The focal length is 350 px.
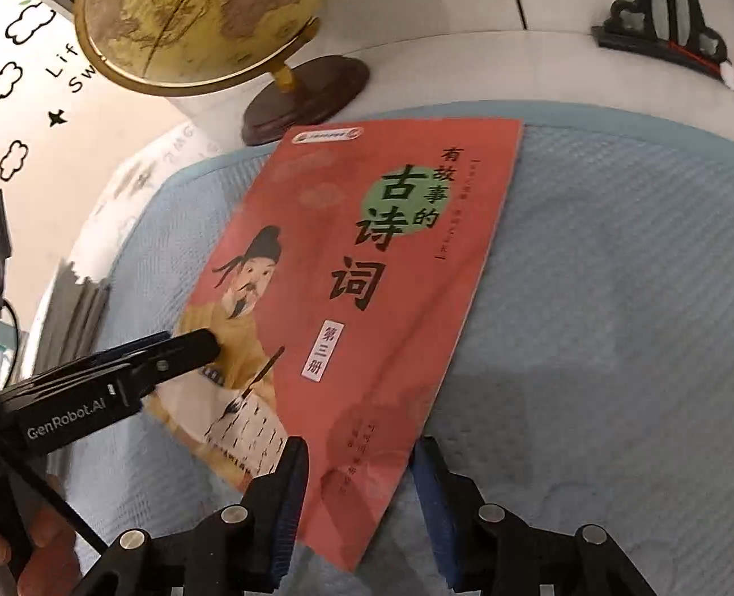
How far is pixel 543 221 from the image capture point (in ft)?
0.41

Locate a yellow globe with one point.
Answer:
(198,14)

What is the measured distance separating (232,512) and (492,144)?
0.18 metres

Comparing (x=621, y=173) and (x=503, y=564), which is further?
(x=621, y=173)

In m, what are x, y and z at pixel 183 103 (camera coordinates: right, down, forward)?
(-0.270, -0.311, 0.420)

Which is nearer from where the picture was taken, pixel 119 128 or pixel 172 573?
pixel 172 573

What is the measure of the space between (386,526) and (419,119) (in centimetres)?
20.4

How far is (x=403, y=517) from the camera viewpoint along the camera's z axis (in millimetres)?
99

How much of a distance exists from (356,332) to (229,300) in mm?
82

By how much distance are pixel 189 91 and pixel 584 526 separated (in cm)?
35.0

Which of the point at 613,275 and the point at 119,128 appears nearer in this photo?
the point at 613,275

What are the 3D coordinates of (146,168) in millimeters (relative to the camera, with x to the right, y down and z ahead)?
(-339, -221, 447)

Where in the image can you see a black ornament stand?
(658,19)

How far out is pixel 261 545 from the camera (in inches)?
2.37

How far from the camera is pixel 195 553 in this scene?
0.05 metres

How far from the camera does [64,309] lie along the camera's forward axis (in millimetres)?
235

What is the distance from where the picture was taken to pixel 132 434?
0.574 ft

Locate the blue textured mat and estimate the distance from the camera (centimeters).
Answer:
[635,326], 9.5 centimeters

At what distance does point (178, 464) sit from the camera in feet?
0.48

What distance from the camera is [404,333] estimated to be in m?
0.13
